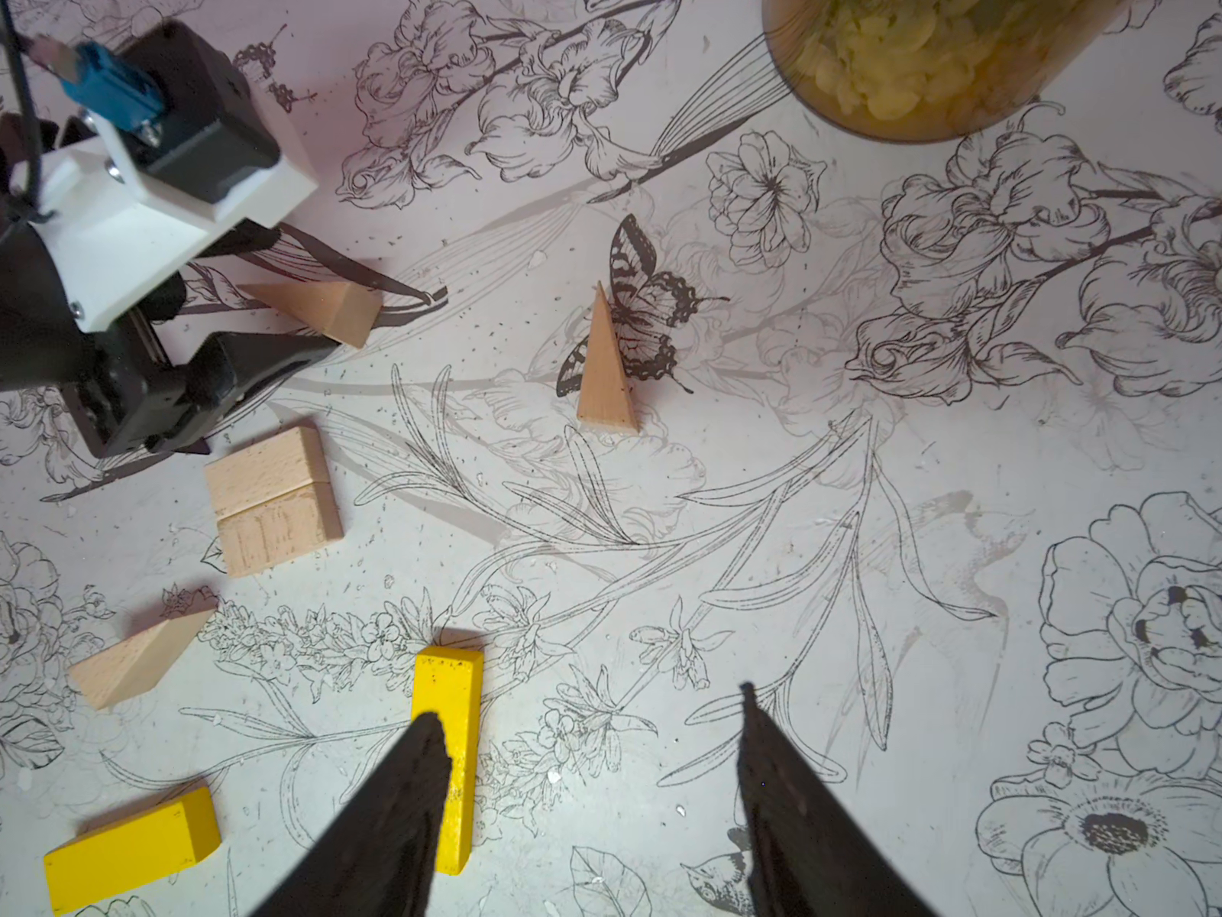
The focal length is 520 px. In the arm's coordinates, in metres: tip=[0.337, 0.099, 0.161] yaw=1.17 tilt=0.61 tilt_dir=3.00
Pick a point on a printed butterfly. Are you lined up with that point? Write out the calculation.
Printed butterfly: pixel (651, 316)
Where the gripper would land if lowered straight down: (652, 605)
Error right in the image: about 0.001 m
Error up in the image: about 0.131 m
Image right, in the arm's axes = (cos(yaw), sin(yaw)) = (cos(1.17), sin(1.17)) = (0.390, 0.921)
Image up, in the arm's axes = (-sin(yaw), cos(yaw)) = (-0.921, 0.390)
Move = error right * image right + error up * image up = 0.001 * (0.390, 0.921) + 0.131 * (-0.921, 0.390) = (-0.120, 0.052) m
New position = tip + move = (0.337, 0.099) + (-0.120, 0.052) = (0.217, 0.151) m
Length of the move = sqrt((-0.120)^2 + 0.052^2) = 0.131 m
Lined up (within 0.02 m)? 0.131 >= 0.02, so no
